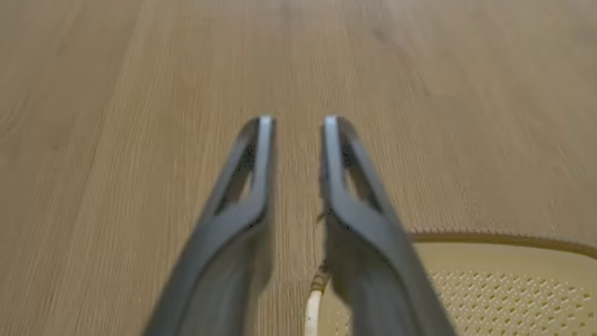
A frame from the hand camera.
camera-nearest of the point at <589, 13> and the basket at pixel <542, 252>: the basket at pixel <542, 252>
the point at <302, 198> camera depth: 27.5 inches
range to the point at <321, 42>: 35.9 inches
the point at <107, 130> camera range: 29.7 inches
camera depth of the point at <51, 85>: 31.5 inches
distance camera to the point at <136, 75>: 32.6 inches
